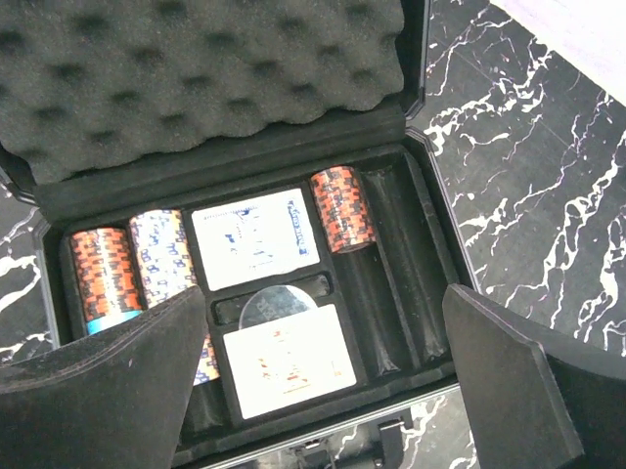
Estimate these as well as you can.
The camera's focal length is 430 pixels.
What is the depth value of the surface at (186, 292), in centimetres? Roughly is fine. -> Roughly 13 centimetres.
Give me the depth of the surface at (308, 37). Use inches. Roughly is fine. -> Its depth is about 12 inches.
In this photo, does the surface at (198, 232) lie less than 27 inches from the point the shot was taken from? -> Yes
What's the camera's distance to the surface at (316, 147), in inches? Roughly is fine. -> 13 inches, roughly.
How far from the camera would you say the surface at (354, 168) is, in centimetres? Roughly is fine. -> About 37 centimetres.
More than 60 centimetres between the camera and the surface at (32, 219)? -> No
